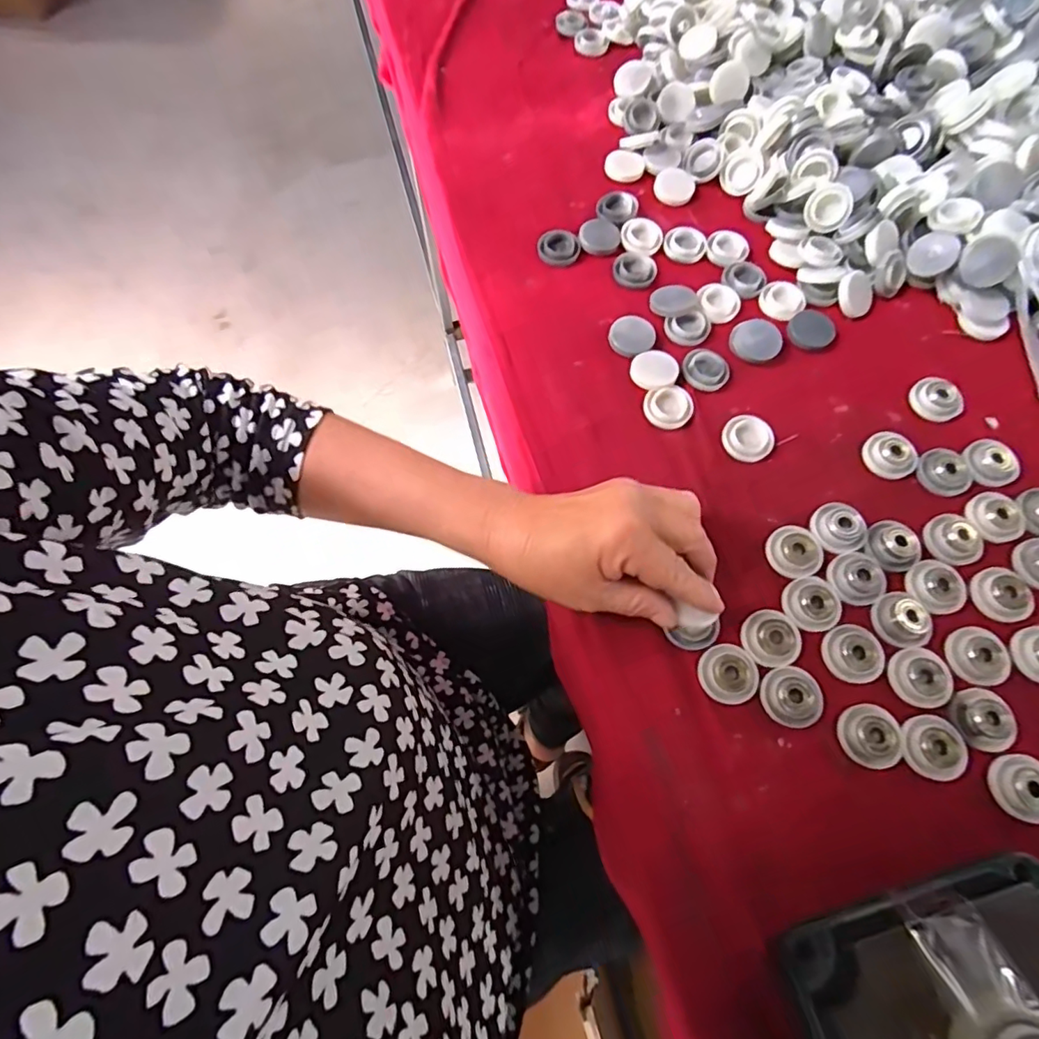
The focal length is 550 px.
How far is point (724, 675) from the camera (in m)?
0.32
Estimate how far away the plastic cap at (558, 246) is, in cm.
44.5
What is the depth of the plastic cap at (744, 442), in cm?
38.2
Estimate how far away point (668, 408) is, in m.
0.39
